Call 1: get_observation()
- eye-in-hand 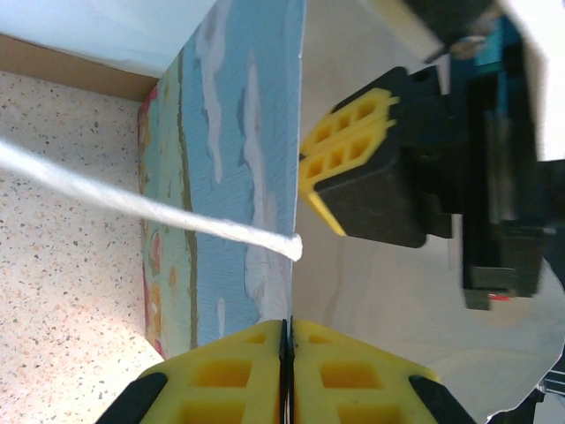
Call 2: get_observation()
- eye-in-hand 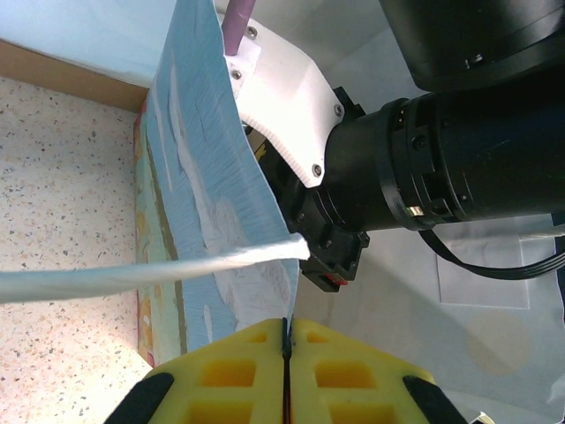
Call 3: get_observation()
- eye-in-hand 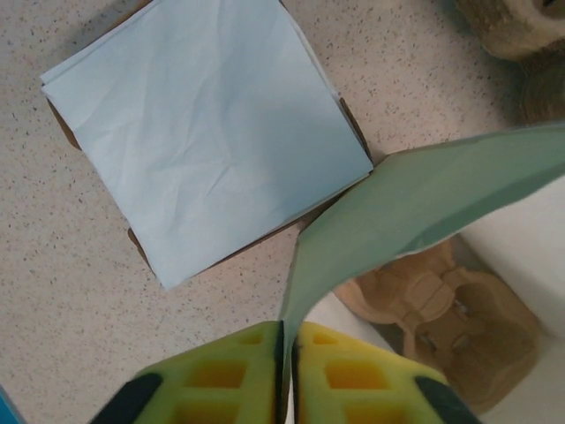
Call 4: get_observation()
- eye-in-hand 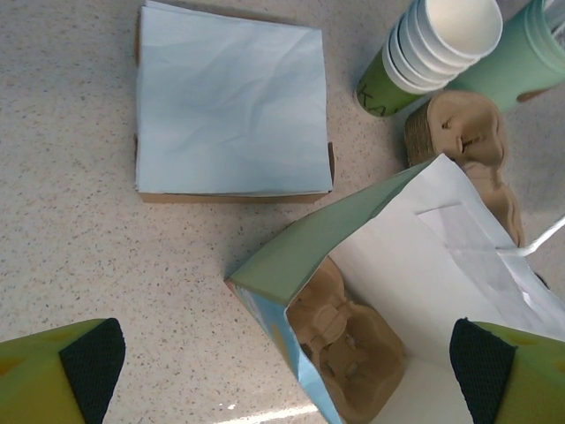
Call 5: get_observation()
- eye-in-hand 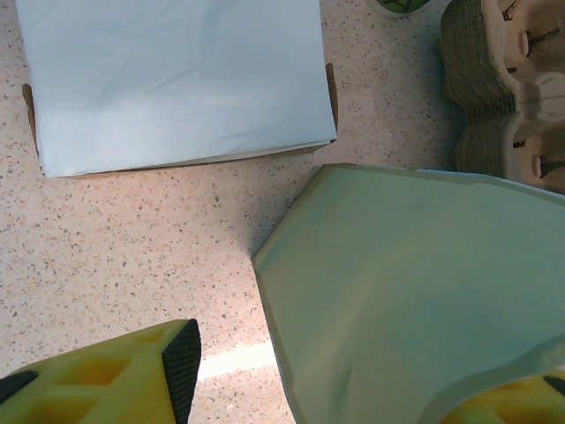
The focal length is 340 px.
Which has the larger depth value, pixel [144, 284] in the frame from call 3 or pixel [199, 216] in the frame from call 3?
pixel [144, 284] in the frame from call 3
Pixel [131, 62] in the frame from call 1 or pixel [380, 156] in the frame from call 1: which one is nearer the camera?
pixel [380, 156] in the frame from call 1
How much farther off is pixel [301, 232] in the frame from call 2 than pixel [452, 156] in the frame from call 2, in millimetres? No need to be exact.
about 35 mm
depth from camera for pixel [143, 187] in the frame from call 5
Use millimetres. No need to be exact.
about 290 mm
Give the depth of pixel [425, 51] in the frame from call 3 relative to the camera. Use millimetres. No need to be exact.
about 301 mm
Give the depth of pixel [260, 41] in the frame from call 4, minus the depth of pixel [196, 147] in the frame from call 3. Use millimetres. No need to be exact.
111 mm
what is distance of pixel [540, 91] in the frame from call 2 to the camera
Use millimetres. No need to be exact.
about 102 mm
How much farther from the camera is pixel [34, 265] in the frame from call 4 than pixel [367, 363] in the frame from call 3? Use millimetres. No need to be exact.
281 mm
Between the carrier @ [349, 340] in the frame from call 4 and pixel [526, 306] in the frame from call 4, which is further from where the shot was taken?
the carrier @ [349, 340] in the frame from call 4
